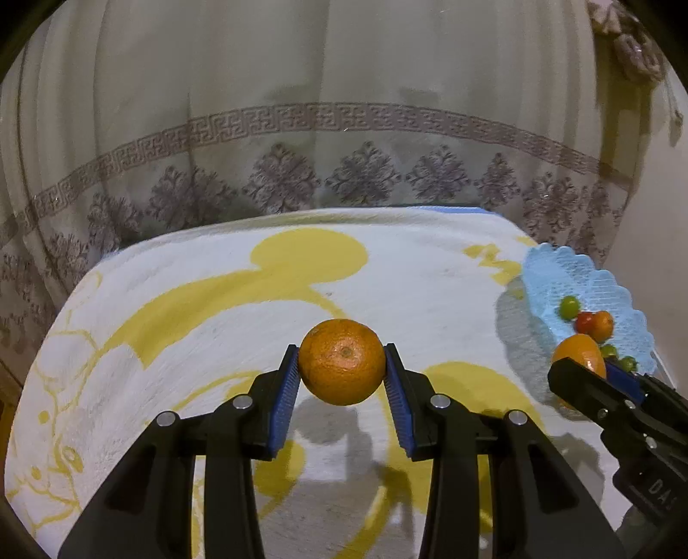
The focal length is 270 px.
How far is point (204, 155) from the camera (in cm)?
34.8
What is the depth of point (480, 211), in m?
0.469
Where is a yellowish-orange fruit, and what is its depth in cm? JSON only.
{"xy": [340, 354], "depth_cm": 10.2}
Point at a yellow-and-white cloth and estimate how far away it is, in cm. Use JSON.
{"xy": [175, 323], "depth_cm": 23.6}
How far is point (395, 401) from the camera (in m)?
0.090
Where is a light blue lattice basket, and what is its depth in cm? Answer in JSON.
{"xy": [555, 274], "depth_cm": 25.8}
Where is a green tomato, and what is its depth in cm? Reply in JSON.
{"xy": [567, 311], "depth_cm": 22.1}
